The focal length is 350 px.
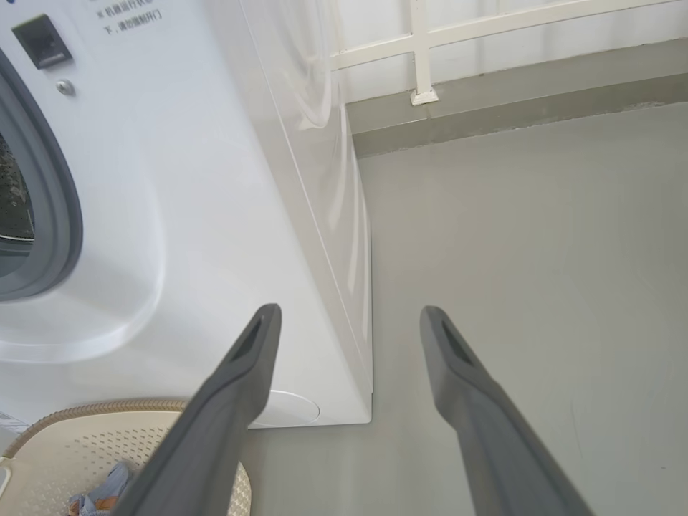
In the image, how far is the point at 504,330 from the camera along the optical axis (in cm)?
49.5

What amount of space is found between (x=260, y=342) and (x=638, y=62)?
1.157 meters

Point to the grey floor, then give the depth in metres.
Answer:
(562,250), 0.574 metres

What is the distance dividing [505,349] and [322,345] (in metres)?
0.296

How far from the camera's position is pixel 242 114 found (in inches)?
6.58

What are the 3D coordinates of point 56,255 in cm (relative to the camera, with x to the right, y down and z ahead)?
(-22.4, -0.2, 26.5)

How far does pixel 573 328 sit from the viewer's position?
47.1cm

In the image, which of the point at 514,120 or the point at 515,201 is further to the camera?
the point at 514,120

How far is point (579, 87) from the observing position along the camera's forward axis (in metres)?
0.801

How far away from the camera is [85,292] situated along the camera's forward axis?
30.0cm

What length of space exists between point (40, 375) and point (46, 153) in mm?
295

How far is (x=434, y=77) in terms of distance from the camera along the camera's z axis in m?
0.978

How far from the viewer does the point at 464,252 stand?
2.039ft

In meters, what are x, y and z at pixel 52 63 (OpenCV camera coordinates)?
(-0.146, -0.098, 0.167)

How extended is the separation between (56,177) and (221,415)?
234 mm

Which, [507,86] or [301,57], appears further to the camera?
[507,86]

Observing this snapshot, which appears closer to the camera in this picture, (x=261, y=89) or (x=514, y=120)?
(x=261, y=89)

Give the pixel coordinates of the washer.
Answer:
(203,179)

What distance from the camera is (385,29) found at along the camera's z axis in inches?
32.75
